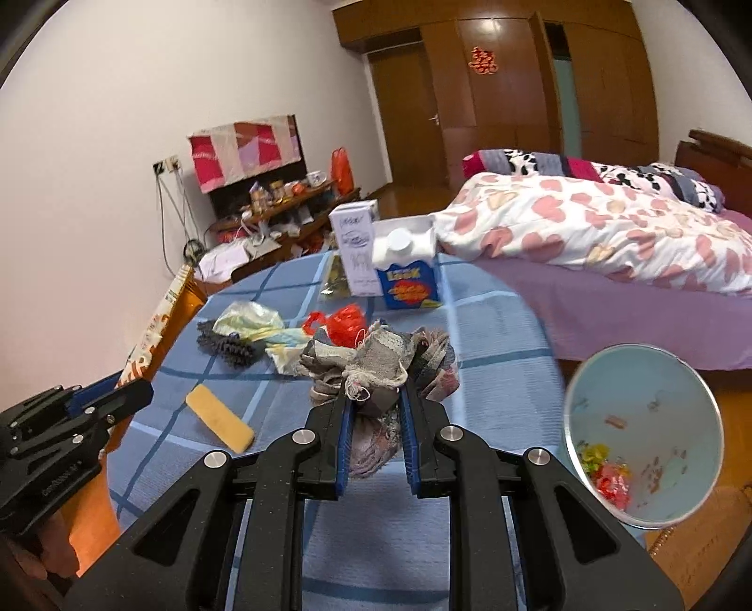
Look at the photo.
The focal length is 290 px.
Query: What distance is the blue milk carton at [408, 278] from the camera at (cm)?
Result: 34.4 centimeters
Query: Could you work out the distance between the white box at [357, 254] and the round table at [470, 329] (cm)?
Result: 17.5 centimeters
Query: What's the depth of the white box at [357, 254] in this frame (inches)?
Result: 15.0 inches
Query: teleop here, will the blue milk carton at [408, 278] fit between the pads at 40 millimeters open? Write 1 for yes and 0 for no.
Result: 0
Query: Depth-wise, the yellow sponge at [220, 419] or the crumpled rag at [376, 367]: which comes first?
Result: the crumpled rag
